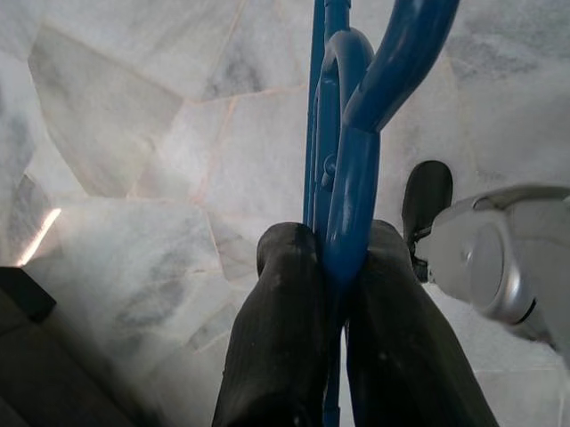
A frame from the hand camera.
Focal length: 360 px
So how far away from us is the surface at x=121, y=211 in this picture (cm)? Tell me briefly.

Depth: 73.9 cm.

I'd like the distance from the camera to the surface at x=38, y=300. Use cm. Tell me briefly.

About 79.1 cm from the camera.

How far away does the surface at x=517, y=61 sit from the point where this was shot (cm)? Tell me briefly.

About 53.9 cm.

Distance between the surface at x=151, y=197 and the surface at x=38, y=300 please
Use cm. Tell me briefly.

About 36.6 cm apart.

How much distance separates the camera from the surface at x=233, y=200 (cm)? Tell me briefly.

67.7 cm or so.

